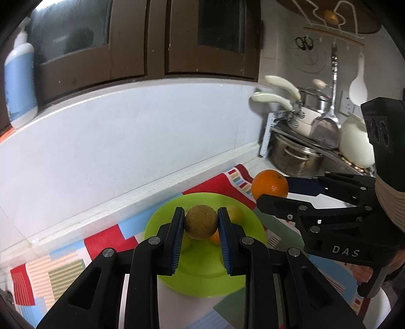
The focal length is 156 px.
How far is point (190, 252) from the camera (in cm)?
24.5
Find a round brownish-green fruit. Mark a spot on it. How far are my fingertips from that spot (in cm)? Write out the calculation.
Where the fingertips would meet: at (200, 212), depth: about 13.1 cm
Round brownish-green fruit: at (201, 221), depth: about 10.6 cm
Forward = object depth - fingertip depth = 10.6 - 13.1 = -2.5 cm
Right of the fingertips: about 0.1 cm
Down from the fingertips: about 0.0 cm
Total distance = sqrt(forward^2 + right^2 + down^2) = sqrt((-2.5)^2 + 0.1^2 + 0.0^2) = 2.5 cm
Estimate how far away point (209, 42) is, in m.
0.286
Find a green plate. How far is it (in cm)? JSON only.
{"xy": [197, 283], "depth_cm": 19.2}
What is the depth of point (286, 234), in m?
0.273
